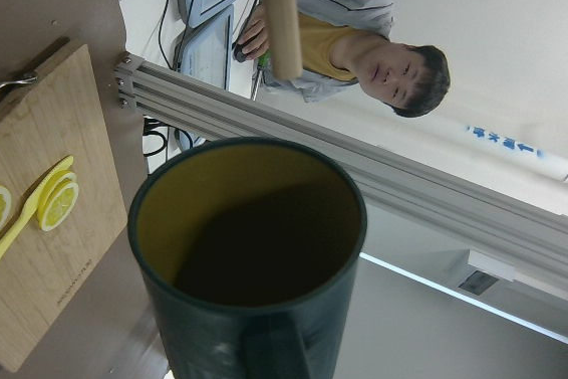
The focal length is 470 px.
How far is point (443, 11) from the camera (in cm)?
233.5
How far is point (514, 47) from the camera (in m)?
2.296
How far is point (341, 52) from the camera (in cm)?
144.1
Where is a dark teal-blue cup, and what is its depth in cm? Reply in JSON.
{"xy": [248, 227], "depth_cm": 20.7}
